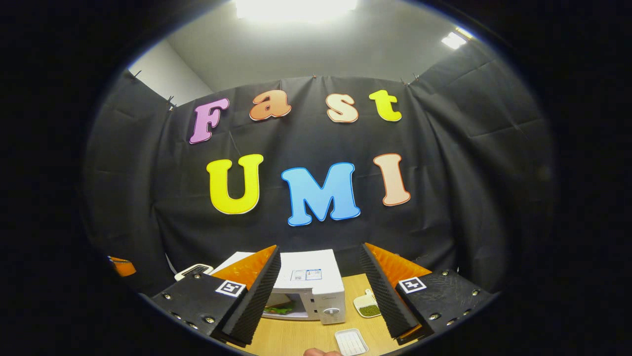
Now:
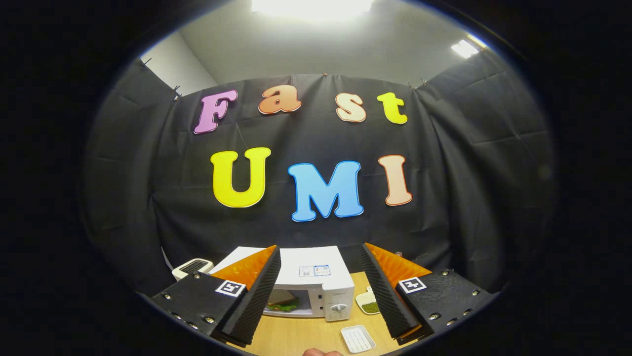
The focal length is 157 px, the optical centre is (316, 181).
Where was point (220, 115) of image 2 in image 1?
[213, 124]
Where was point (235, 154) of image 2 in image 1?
[229, 162]
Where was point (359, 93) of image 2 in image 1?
[350, 93]
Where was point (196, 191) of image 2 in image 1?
[195, 200]
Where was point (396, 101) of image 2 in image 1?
[389, 98]
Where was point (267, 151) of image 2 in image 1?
[260, 157]
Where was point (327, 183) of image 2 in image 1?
[321, 186]
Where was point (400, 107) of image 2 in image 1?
[393, 104]
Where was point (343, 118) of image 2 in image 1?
[335, 119]
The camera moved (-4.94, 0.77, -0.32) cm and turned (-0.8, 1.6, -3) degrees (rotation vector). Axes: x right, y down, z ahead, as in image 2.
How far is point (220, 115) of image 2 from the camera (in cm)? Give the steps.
Same point in image 1: (213, 124)
Lens distortion: too large to triangulate
Estimated depth ≈ 67.3 cm
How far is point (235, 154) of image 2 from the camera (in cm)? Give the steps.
Same point in image 1: (229, 162)
Lens distortion: too large to triangulate
Estimated depth ≈ 68.4 cm
